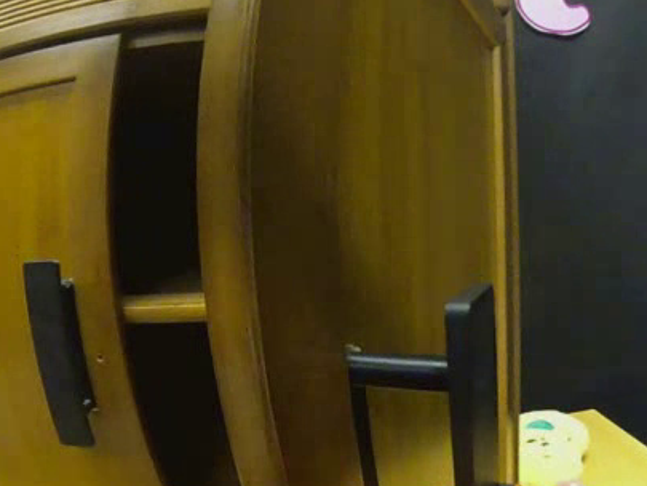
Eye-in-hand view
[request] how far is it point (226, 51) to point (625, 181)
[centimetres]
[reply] Just about 102.0 cm.
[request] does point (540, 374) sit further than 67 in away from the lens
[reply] no
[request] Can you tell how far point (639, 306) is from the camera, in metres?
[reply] I'd say 0.934 m.
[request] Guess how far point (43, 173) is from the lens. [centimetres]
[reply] 34.0 cm.
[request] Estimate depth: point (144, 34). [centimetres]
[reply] I'd estimate 34.2 cm.
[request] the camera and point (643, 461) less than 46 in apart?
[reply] yes
